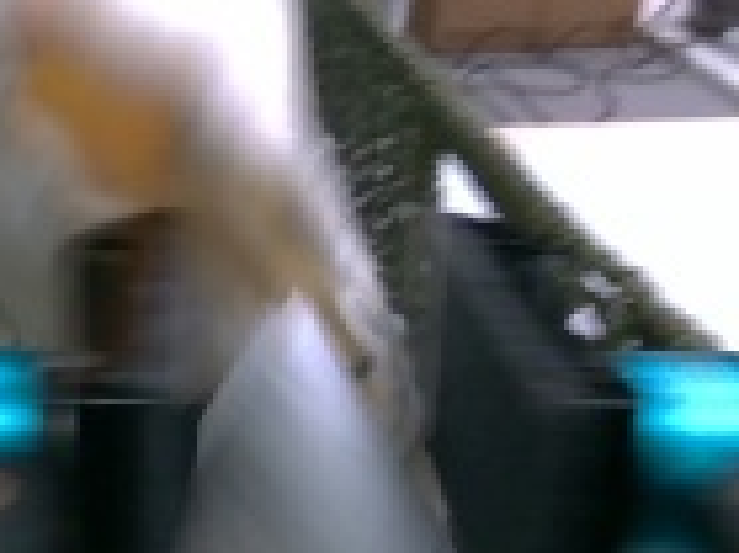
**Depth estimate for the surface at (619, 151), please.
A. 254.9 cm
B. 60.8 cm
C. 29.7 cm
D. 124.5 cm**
B

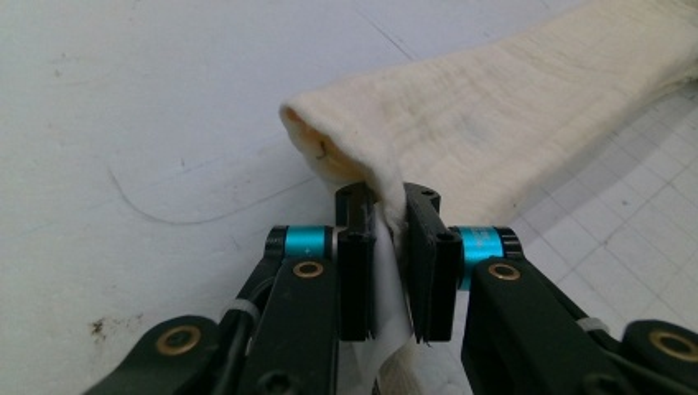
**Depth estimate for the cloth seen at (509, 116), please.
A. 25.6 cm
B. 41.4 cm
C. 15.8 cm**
C

